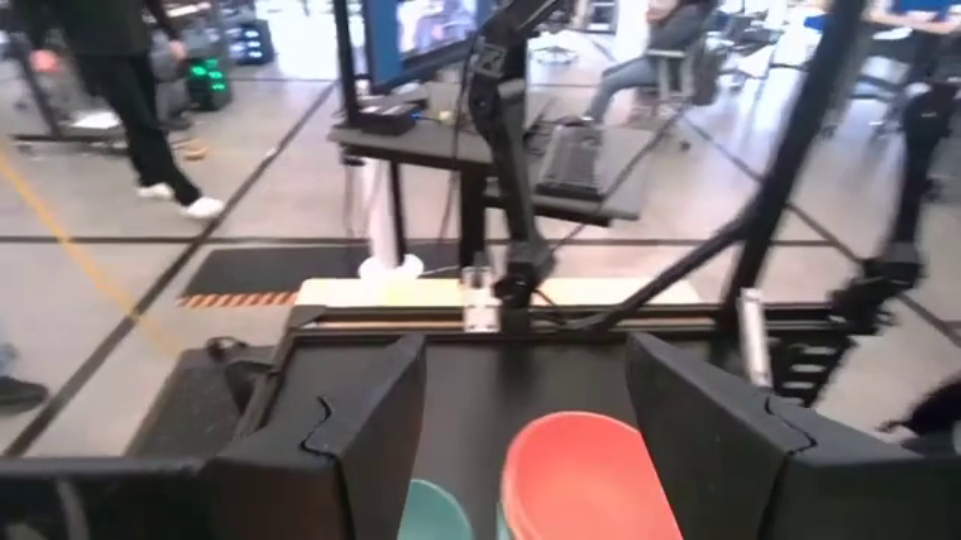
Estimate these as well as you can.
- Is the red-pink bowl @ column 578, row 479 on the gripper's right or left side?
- right
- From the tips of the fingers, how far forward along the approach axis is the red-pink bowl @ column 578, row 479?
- 9.9 inches
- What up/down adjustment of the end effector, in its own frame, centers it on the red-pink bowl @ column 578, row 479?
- down by 10.5 inches
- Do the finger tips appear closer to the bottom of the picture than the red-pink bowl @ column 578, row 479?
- no
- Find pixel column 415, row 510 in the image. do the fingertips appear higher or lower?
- higher
